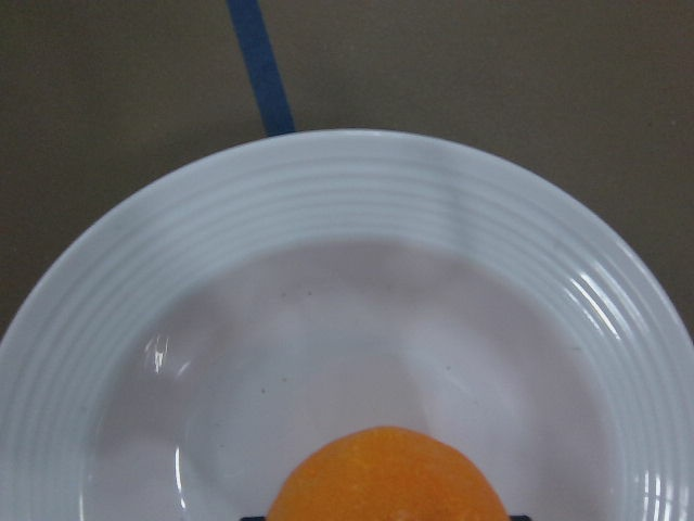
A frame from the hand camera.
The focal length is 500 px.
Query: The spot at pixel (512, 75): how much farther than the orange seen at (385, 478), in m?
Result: 0.033
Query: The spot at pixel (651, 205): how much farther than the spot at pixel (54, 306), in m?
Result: 0.035
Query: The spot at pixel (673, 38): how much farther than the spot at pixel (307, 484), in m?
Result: 0.032
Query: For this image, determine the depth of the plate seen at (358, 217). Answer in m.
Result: 0.152
